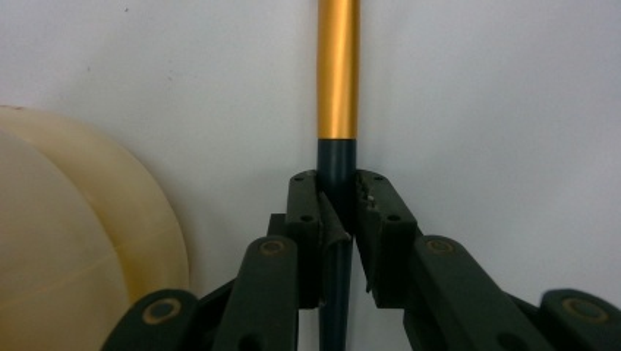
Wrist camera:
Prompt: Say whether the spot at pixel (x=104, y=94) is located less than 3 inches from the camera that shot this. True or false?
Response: false

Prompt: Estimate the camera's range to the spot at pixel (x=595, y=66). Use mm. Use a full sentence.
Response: The spot at pixel (x=595, y=66) lies at roughly 106 millimeters from the camera.

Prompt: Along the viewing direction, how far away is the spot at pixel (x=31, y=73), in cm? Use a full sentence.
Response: The spot at pixel (x=31, y=73) lies at roughly 11.1 centimeters from the camera.

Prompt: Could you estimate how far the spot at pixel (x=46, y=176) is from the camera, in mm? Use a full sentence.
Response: The spot at pixel (x=46, y=176) appears at a camera distance of 63 millimeters.

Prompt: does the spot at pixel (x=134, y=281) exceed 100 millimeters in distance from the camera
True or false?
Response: false

